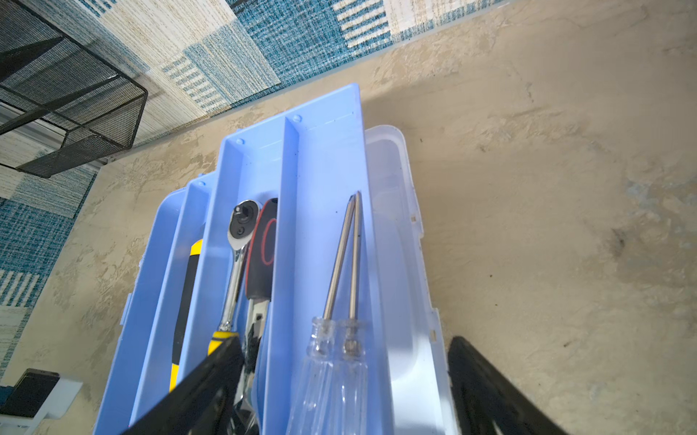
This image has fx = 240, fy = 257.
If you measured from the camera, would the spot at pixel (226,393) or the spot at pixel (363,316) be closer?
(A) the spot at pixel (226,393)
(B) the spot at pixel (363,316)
(A) the spot at pixel (226,393)
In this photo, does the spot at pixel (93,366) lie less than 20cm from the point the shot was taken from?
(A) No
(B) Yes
(A) No
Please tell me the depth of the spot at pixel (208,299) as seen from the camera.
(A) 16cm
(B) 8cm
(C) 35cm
(A) 16cm
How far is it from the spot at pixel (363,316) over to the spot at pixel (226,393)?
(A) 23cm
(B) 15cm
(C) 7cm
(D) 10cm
(C) 7cm
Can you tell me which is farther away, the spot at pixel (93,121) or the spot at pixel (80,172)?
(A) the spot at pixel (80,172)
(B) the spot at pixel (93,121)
(A) the spot at pixel (80,172)
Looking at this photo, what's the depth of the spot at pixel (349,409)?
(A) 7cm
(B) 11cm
(B) 11cm
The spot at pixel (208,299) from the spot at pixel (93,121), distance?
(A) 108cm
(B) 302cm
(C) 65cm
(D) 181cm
(C) 65cm
